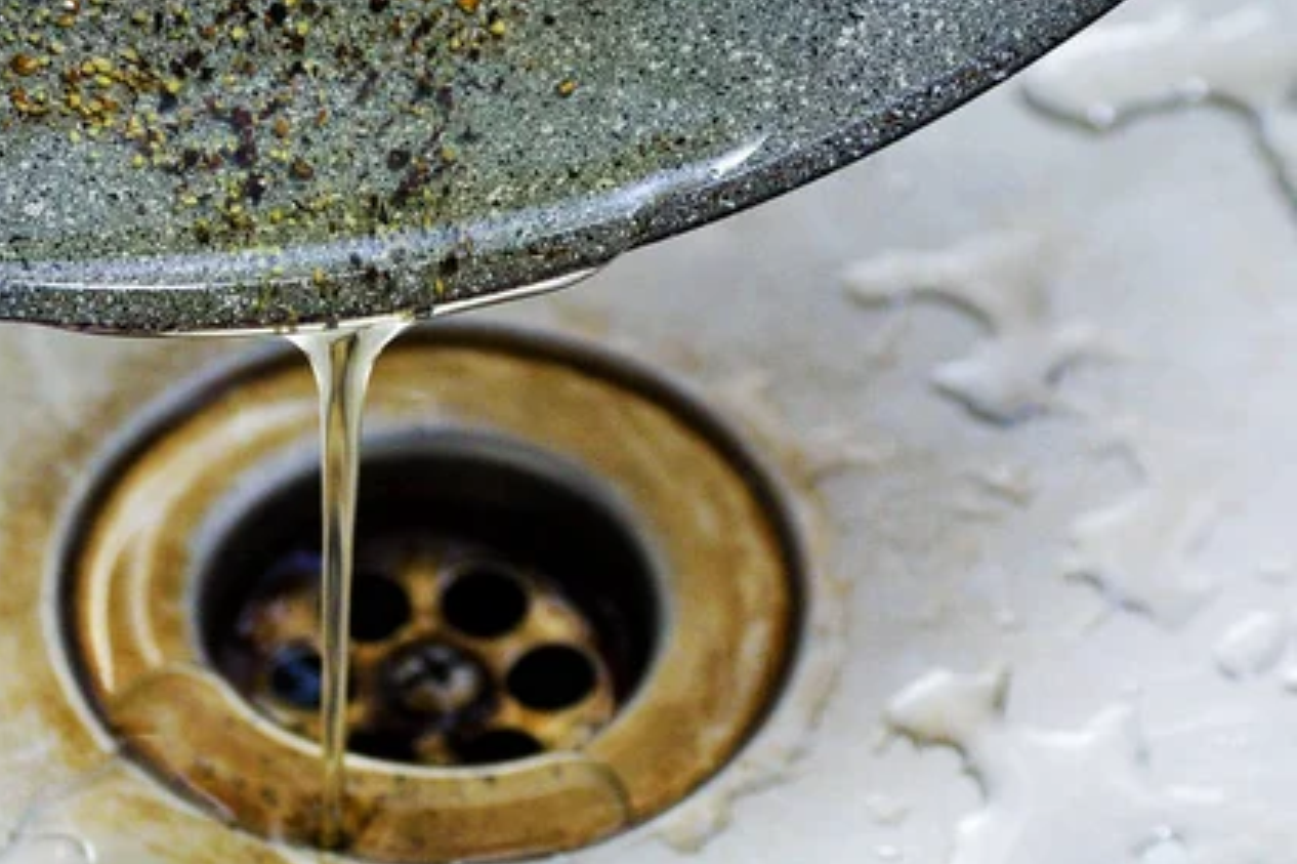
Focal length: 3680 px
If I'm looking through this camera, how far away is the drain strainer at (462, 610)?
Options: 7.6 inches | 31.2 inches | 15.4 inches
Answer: 15.4 inches
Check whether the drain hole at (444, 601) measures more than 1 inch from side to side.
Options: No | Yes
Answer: Yes
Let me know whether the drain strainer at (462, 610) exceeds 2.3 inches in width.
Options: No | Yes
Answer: Yes
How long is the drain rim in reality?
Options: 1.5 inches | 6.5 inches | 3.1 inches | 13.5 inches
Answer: 3.1 inches
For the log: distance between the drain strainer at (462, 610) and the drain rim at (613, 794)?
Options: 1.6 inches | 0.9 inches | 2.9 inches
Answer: 1.6 inches
